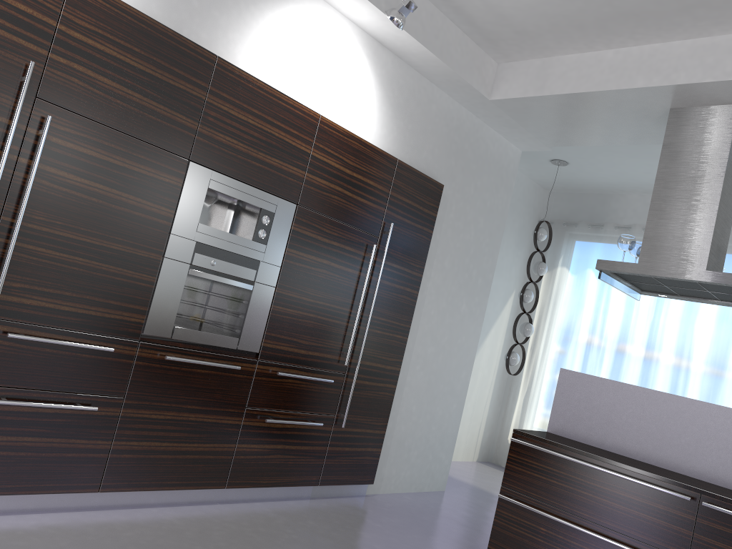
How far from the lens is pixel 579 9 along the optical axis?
398 centimetres

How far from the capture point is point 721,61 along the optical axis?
3.85 metres

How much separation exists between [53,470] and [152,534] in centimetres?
57

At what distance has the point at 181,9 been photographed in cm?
335

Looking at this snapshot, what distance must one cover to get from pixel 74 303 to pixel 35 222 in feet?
1.40

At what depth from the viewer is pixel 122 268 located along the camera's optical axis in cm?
322

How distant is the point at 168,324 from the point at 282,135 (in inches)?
51.6

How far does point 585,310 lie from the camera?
744 cm

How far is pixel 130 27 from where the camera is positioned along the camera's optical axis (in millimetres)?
3100

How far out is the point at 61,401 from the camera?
10.1 ft

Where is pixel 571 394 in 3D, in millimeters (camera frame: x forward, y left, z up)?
(4289, -1391, -815)

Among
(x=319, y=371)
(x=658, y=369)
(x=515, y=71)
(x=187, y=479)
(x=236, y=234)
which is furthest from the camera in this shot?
(x=658, y=369)

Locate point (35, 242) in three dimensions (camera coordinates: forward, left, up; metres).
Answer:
(2.90, 1.51, 0.15)

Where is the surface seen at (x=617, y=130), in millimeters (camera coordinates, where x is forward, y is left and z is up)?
(4933, -1961, 1121)

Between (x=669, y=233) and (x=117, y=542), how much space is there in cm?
370

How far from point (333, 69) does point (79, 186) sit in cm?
186

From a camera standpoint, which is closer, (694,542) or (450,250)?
(694,542)

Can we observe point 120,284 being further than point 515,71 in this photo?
No

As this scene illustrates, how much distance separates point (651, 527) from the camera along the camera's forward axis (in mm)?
3363

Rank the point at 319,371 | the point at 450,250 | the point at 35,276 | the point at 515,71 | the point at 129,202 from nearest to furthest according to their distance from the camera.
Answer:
the point at 35,276
the point at 129,202
the point at 319,371
the point at 515,71
the point at 450,250

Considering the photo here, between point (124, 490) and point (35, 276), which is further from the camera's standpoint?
point (124, 490)

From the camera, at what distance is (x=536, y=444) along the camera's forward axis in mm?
3877

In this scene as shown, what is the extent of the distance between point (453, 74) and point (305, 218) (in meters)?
1.63
